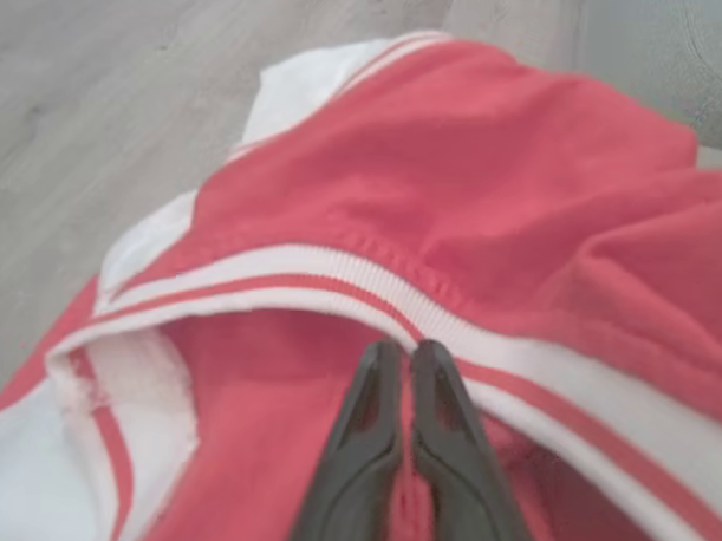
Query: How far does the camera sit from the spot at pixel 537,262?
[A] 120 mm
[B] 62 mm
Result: A
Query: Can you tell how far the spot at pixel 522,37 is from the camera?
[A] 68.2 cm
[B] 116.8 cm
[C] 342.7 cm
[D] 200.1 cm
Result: B
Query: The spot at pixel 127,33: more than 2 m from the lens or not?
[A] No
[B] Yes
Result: A
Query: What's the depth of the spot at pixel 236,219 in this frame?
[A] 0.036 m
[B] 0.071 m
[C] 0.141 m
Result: C
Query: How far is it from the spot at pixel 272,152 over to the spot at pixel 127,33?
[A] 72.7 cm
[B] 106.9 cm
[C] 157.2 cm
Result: B
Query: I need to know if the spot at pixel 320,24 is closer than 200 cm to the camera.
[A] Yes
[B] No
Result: A
